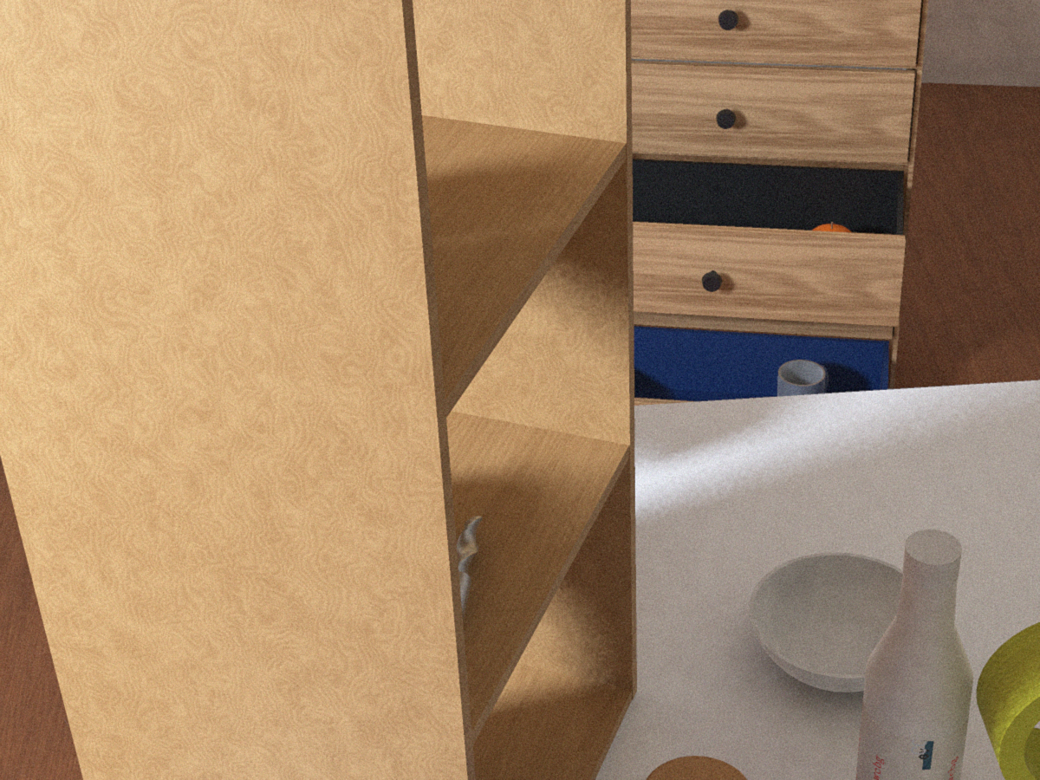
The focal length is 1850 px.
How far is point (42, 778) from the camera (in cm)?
230.0
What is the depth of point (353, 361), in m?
0.798
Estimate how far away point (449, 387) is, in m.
0.813
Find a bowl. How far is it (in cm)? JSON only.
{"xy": [825, 616], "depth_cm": 128.5}
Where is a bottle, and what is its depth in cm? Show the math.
Pixel: (919, 673)
Edges: (872, 652), (968, 661)
Span in pixels = √((968 - 872)² + (661 - 652)²) = 96 px
Real span ≈ 5.2 cm
Depth = focal length × real span / span in pixels = 1850 × 5.2 / 96 = 100.2 cm
